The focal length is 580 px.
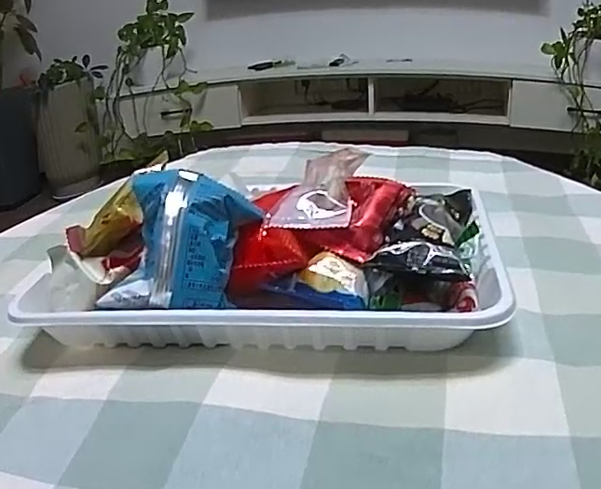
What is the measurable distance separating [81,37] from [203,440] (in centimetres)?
248.2

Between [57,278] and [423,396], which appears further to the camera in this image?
[57,278]

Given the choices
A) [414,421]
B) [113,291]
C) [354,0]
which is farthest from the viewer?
[354,0]

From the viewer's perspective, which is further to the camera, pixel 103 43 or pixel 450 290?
pixel 103 43

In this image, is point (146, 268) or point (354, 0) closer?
point (146, 268)

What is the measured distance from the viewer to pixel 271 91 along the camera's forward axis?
2213 mm

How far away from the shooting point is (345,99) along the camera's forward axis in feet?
6.979

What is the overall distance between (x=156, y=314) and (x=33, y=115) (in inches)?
93.65

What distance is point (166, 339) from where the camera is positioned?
29.1 centimetres

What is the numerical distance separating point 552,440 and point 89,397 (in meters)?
0.214

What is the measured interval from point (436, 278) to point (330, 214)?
0.077 metres

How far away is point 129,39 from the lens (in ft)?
6.979

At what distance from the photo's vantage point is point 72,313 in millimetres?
283

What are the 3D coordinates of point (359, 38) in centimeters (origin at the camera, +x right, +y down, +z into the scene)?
(19.9, -82.1, 215.7)

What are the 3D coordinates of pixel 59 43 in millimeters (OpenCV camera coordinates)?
(-1095, -938, 2300)

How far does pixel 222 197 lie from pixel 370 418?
14.1cm

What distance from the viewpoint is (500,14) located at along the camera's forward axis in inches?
78.70

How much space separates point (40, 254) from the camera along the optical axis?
46.4 cm

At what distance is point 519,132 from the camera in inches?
78.91

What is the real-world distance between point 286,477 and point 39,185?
253.5 centimetres

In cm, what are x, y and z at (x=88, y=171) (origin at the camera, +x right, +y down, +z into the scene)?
(-90.7, -34.2, 231.9)

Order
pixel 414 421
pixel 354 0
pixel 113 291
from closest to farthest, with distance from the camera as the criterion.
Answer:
pixel 414 421, pixel 113 291, pixel 354 0

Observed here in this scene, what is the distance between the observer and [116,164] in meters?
2.360
